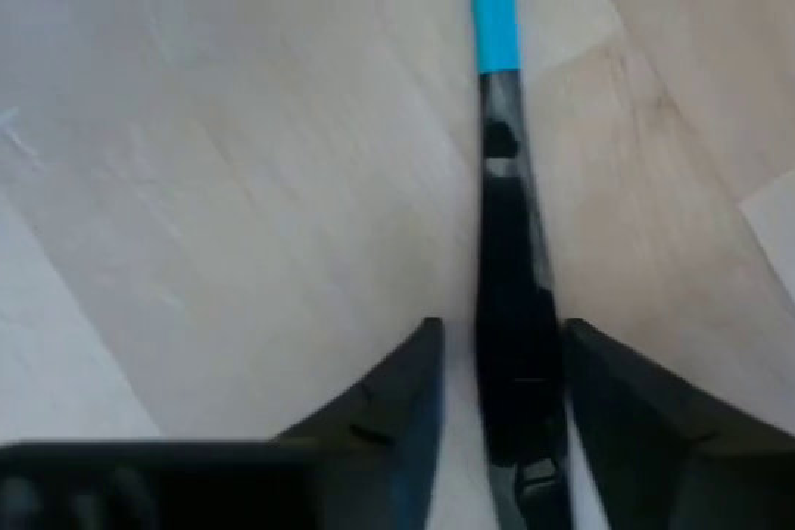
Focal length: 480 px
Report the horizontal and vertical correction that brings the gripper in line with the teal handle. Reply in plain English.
For a straight-on approach to the teal handle, shift the end effector 0.004 metres left and 0.065 metres up.
